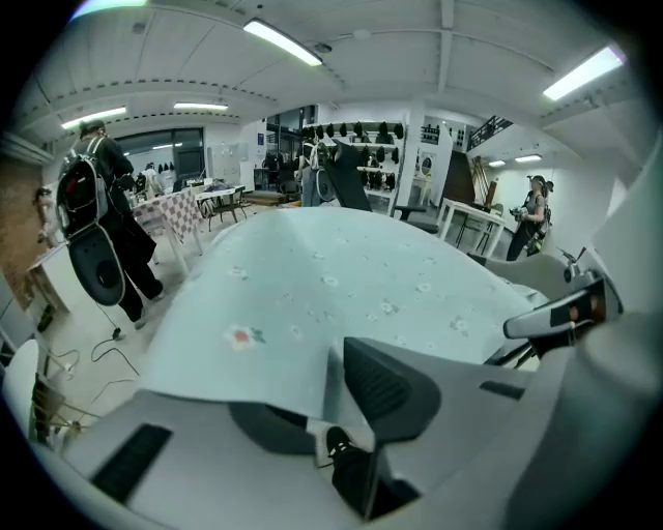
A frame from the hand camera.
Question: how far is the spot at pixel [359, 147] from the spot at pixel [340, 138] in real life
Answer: 0.44 metres.

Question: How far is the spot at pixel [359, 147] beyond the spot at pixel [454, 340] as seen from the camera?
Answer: 2.19 metres.

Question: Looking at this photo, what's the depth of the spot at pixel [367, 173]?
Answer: 2.52 metres.

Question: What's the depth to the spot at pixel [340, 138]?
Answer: 2.41 metres.

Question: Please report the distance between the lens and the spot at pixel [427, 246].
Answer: 0.35 metres.

